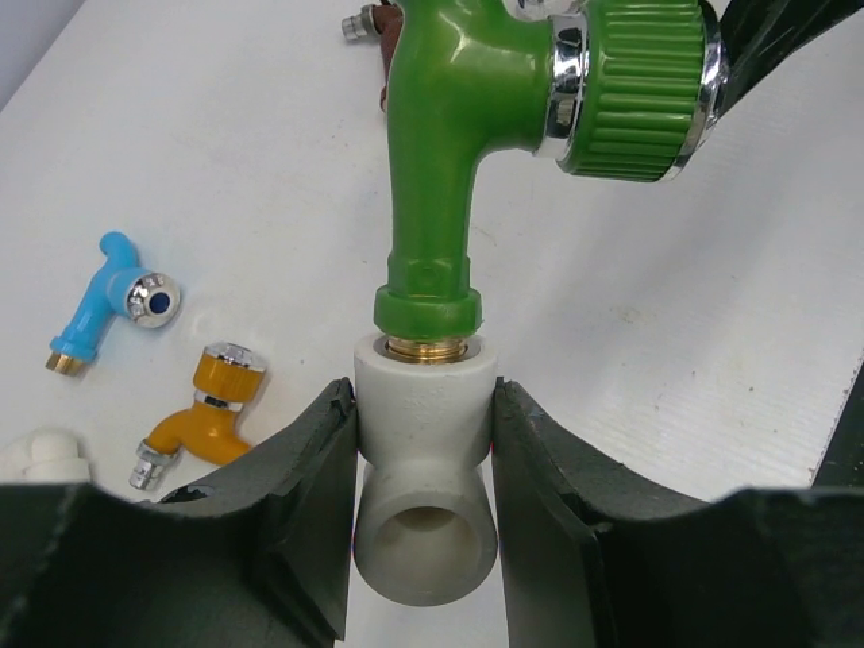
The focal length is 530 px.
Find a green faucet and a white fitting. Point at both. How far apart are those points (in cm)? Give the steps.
Green faucet: at (604, 87), depth ~ 10.7 cm
White fitting: at (424, 533), depth ~ 12.5 cm
Gap in the image plane ~ 10.4 cm
Depth gap = 12.5 - 10.7 = 1.8 cm
Straight-line distance = sqrt(gap in the image plane**2 + depth gap**2) = sqrt(10.4**2 + 1.8**2) = 10.6 cm
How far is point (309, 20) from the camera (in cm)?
43.1
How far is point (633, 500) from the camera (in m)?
0.068
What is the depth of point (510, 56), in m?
0.109
